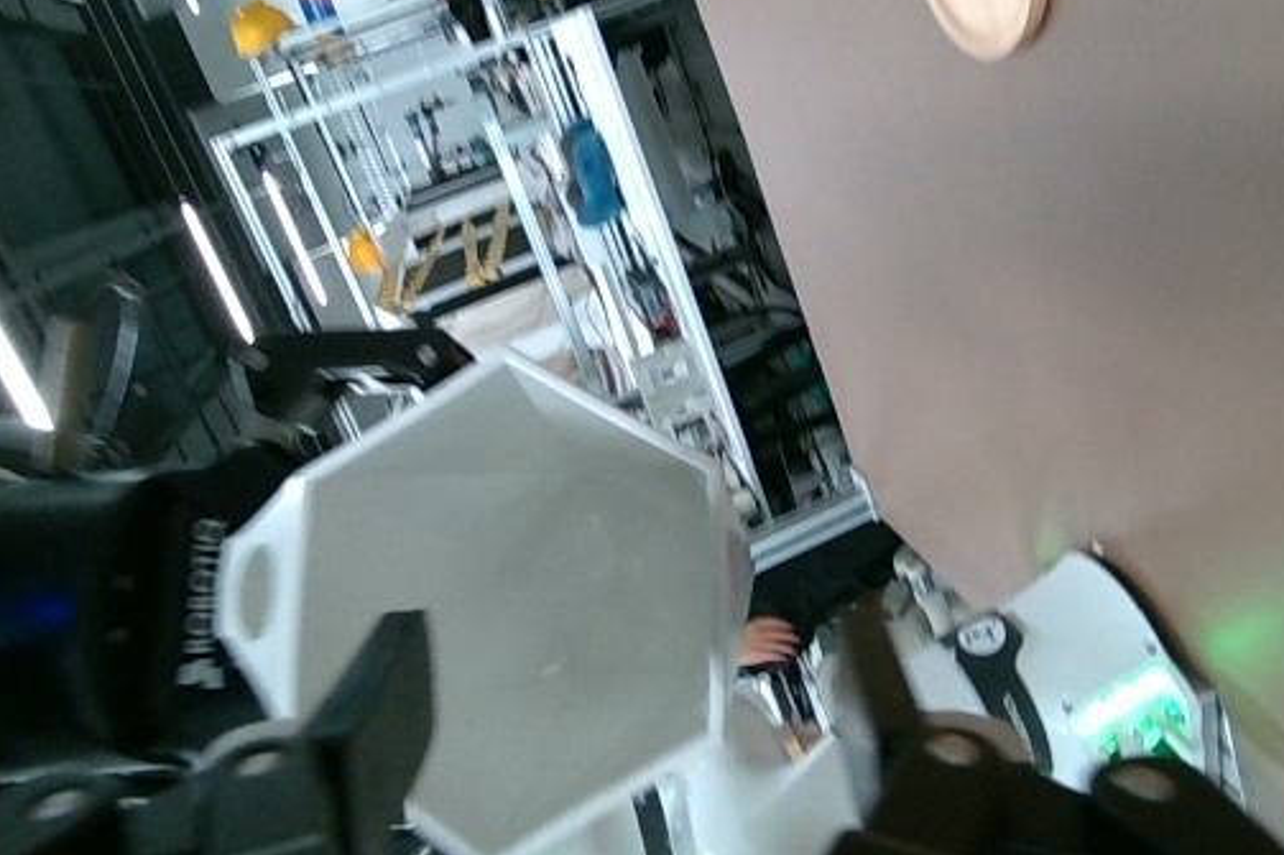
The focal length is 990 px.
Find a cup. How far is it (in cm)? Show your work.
Position in the image: (514, 618)
Edge pixels: (333, 451), (700, 769)
Apparent span = √((700 - 333)² + (769 - 451)²) = 486 px
Actual span ≈ 9.2 cm
Distance = focal length · actual span / apparent span = 990 · 9.2 / 486 = 18.7 cm
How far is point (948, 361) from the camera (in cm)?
93.5
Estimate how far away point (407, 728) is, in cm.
14.2
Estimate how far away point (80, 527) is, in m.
0.205
